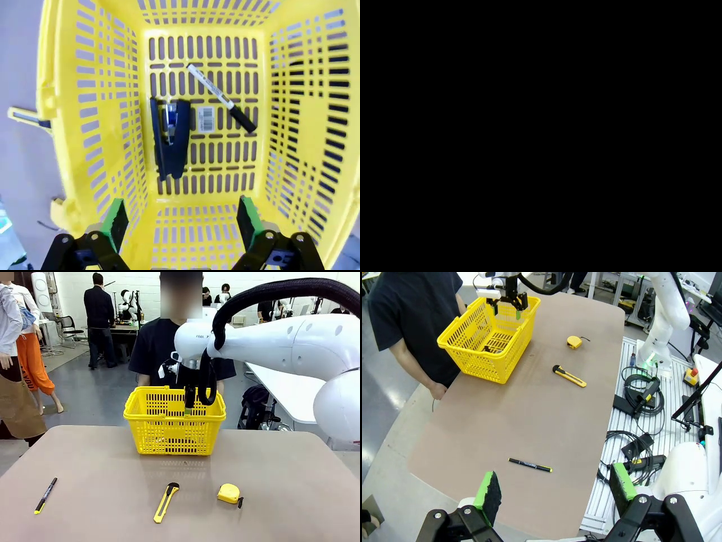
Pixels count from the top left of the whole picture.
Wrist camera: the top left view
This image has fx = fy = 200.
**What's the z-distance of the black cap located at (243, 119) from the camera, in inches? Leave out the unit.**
11.2

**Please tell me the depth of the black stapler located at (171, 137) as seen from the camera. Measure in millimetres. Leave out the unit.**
298

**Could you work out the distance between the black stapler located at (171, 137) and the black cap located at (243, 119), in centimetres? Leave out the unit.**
10.8

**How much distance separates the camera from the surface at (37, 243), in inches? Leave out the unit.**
14.8

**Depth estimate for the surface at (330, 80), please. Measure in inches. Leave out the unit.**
6.2

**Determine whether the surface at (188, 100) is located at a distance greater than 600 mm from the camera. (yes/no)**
No

